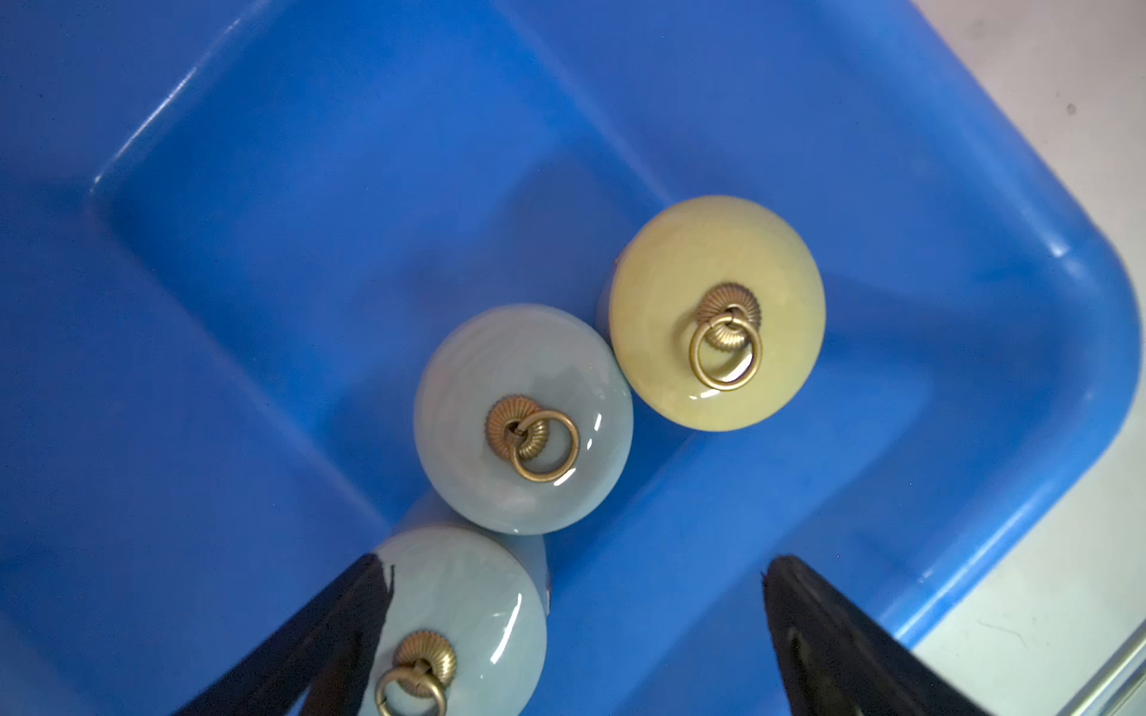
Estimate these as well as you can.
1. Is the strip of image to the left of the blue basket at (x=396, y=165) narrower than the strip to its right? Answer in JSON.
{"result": "yes"}
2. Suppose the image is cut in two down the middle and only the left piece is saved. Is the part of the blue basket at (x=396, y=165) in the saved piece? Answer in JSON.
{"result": "yes"}
